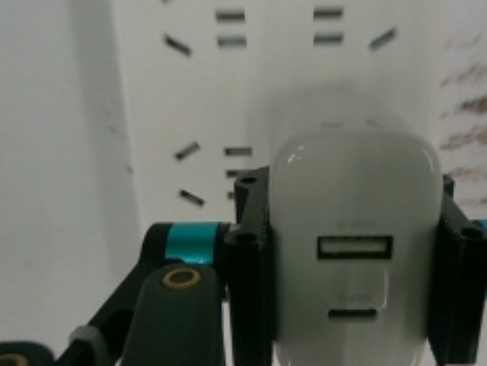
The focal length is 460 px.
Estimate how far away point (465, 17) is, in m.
0.14
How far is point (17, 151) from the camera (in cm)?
15.7
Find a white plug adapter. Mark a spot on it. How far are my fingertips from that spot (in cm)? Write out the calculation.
Where the fingertips would meet: at (327, 203), depth ≈ 11.2 cm
White plug adapter: at (356, 193), depth ≈ 8.4 cm
Ahead = object depth − fingertip depth = 8.4 − 11.2 = -2.8 cm
Right of the fingertips ≈ 0.3 cm
Down from the fingertips ≈ -0.4 cm
Straight-line distance = √(ahead² + right² + down²) = √((-2.8)² + 0.3² + (-0.4)²) = 2.8 cm
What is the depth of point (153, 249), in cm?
8.6
